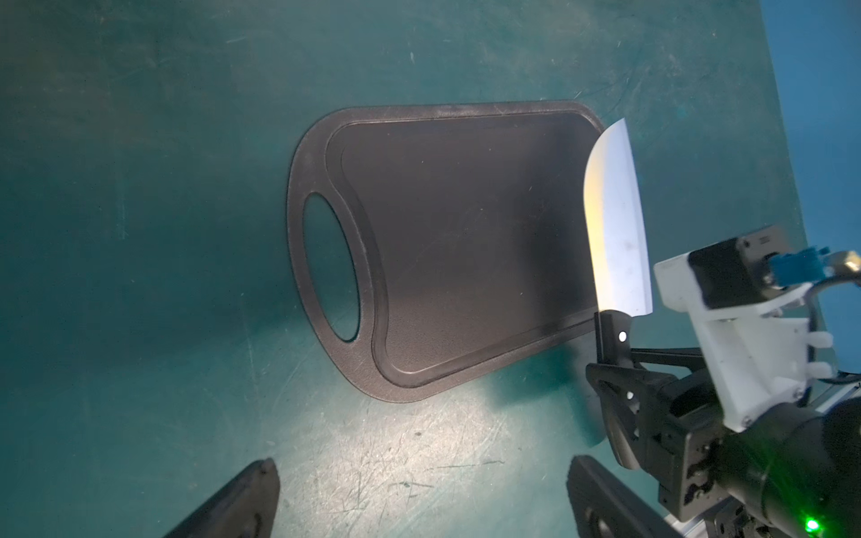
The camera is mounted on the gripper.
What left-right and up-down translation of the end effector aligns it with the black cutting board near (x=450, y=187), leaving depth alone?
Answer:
right: 1.9 centimetres, up: 4.4 centimetres
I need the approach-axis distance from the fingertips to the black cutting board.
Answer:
18.1 centimetres
